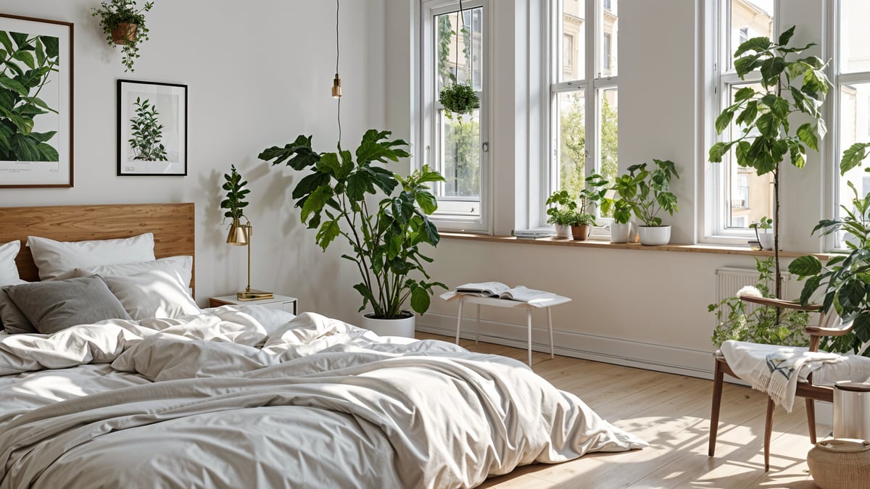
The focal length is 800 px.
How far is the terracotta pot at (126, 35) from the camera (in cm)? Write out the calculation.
Opposite edges: (111, 33), (137, 33)
Physical size ≈ 16.2 cm
Apparent size = 137 - 111 = 26 px
Distance = focal length × physical size / apparent size = 800 × 16.2 / 26 = 498.5 cm
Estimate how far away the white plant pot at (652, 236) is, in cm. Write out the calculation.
Opposite edges: (637, 234), (670, 235)
Physical size ≈ 21.5 cm
Apparent size = √((670 - 637)² + (235 - 234)²) = 33 px
Distance = focal length × physical size / apparent size = 800 × 21.5 / 33 = 521.2 cm
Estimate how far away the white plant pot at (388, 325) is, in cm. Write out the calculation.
Opposite edges: (361, 322), (415, 325)
Physical size ≈ 39.4 cm
Apparent size = √((415 - 361)² + (325 - 322)²) = 54 px
Distance = focal length × physical size / apparent size = 800 × 39.4 / 54 = 583.7 cm
